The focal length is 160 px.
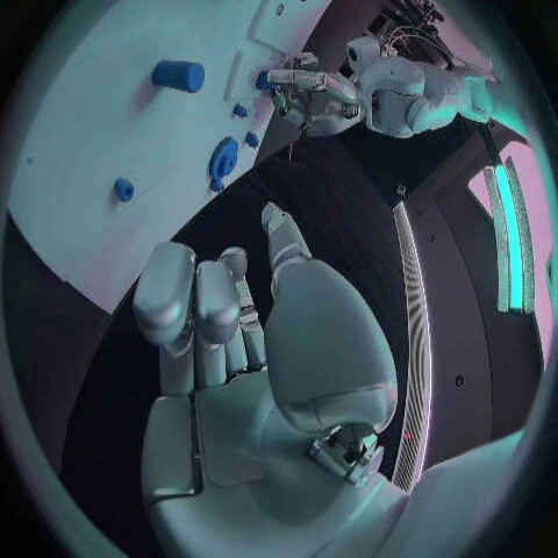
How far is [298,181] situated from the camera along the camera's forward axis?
1.09 meters

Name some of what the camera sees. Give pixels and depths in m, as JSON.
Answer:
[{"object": "gear", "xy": [222, 157], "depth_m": 0.205}]

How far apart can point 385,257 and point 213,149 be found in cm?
181.3

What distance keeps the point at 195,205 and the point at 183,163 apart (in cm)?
9.2

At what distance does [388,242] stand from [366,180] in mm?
906

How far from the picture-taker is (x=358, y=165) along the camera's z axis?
2.04 m

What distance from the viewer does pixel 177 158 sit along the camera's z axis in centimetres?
13.9

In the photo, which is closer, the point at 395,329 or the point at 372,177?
the point at 395,329

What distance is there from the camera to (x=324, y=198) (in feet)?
3.94

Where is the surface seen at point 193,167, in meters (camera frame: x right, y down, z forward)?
(-0.112, -0.122, 0.177)

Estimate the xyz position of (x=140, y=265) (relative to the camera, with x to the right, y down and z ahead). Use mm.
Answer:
(-194, -16, 174)

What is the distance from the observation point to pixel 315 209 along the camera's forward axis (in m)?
1.08

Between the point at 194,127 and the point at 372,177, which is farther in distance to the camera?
the point at 372,177

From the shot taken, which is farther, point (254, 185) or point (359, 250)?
point (359, 250)

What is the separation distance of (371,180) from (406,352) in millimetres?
2152

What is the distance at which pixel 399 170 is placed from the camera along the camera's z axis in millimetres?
1951

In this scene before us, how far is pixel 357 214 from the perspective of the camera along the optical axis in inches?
55.37

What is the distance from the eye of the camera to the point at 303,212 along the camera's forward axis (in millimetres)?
1008
